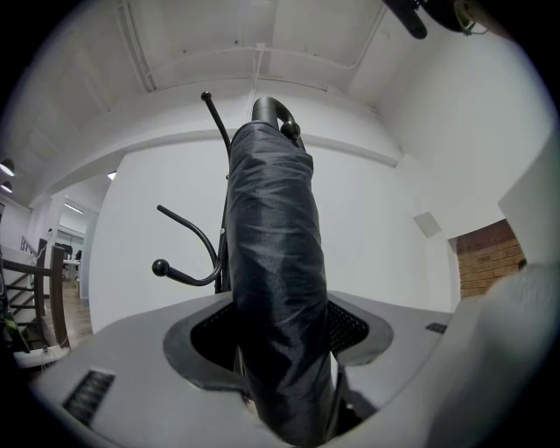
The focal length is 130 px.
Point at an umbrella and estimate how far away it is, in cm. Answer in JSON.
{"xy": [275, 288], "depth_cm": 6.9}
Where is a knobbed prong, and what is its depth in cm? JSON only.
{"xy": [179, 276], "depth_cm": 14.6}
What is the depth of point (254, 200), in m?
0.082
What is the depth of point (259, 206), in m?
0.080
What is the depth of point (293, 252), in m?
0.076
